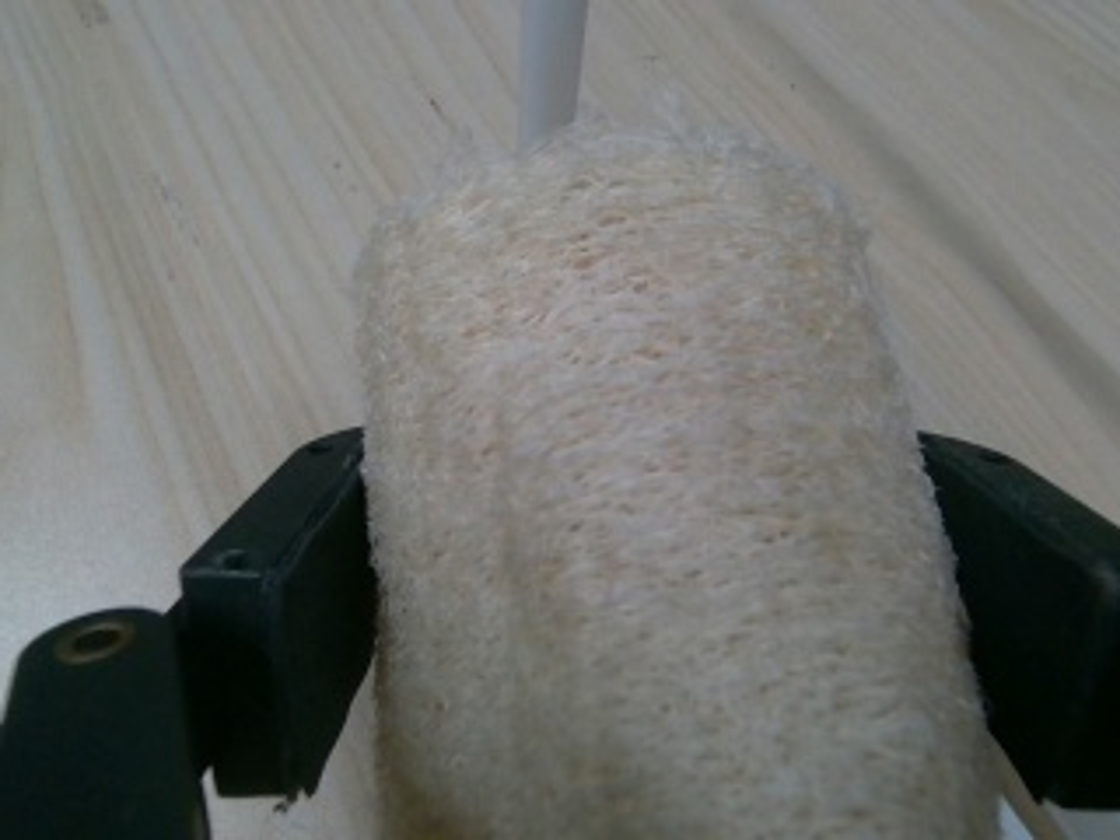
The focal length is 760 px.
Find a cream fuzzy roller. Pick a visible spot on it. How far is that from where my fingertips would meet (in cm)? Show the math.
Where the fingertips would meet: pixel (629, 463), depth ≈ 11.2 cm
Cream fuzzy roller: pixel (677, 659), depth ≈ 6.1 cm
Forward = object depth - fingertip depth = 6.1 - 11.2 = -5.1 cm
Right of the fingertips ≈ 0.0 cm
Down from the fingertips ≈ 1.3 cm
Total distance = √(forward² + right² + down²) = √((-5.1)² + 0.0² + 1.3²) = 5.3 cm
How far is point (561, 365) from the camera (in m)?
0.070
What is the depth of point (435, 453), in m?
0.075
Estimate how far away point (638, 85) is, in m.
0.179
